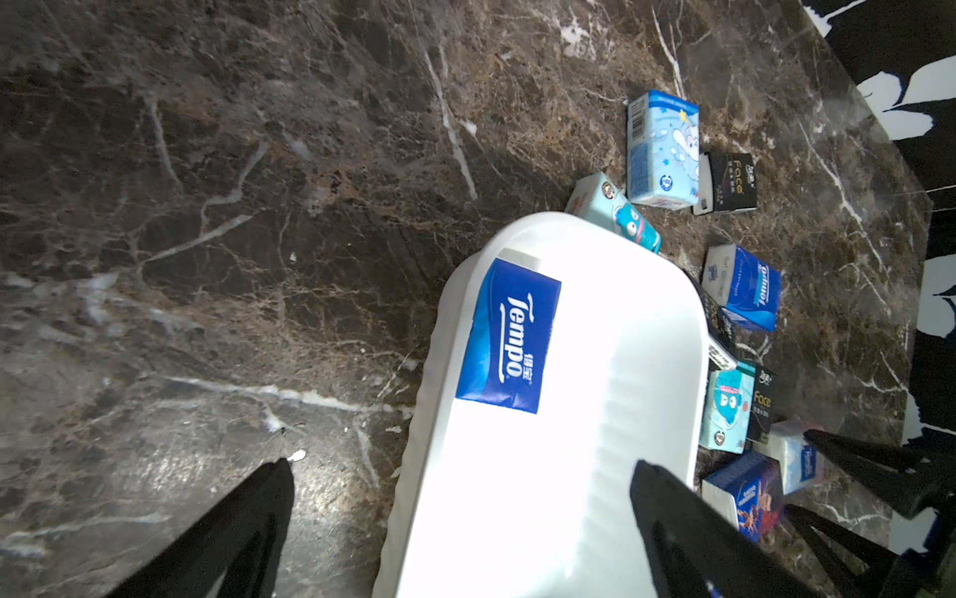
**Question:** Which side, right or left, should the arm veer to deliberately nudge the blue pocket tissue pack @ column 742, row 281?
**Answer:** right

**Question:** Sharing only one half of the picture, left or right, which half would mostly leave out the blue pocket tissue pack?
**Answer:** left

